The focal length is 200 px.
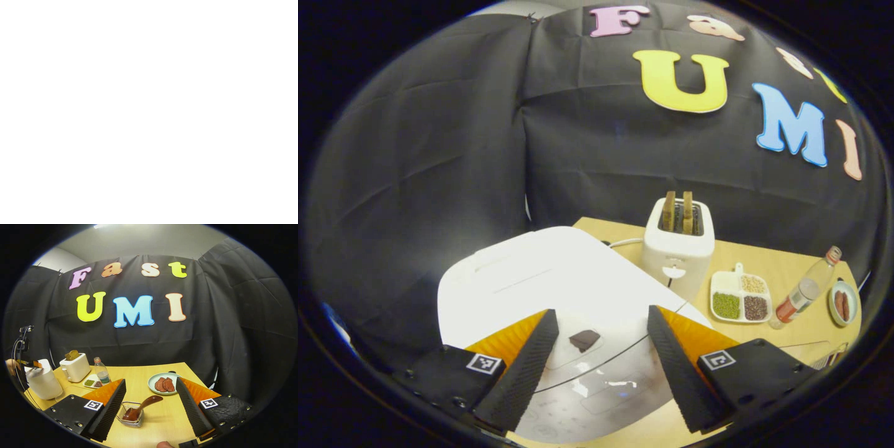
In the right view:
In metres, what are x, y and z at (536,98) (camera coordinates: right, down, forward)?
(-0.275, -0.650, 0.709)

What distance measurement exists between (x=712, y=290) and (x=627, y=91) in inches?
30.17

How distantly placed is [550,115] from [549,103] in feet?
0.229

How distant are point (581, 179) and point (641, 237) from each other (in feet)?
1.225

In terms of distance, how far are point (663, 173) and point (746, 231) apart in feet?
1.395

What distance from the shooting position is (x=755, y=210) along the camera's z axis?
56.6 cm

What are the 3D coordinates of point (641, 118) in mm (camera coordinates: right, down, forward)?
(160, -424, 603)

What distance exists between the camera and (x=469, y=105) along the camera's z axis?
0.552 meters

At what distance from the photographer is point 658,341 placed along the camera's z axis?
0.359 ft

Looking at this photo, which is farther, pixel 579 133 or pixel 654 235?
pixel 579 133

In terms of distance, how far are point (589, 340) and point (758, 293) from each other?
17.68 inches

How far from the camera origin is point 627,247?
2.105 feet

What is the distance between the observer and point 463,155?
626mm

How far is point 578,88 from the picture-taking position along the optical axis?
0.624m

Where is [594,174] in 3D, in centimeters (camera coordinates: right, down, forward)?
(-0.9, -22.6, 78.6)

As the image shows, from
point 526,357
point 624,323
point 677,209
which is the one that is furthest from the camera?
point 677,209

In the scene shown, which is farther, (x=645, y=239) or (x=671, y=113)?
(x=671, y=113)

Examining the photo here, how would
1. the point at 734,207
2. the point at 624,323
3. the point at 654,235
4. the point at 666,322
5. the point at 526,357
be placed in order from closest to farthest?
1. the point at 526,357
2. the point at 666,322
3. the point at 624,323
4. the point at 654,235
5. the point at 734,207

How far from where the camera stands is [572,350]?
131 millimetres

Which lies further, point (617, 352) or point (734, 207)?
point (734, 207)

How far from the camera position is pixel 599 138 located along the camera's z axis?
0.699 meters

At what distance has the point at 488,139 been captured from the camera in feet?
2.284

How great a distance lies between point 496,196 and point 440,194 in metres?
0.281
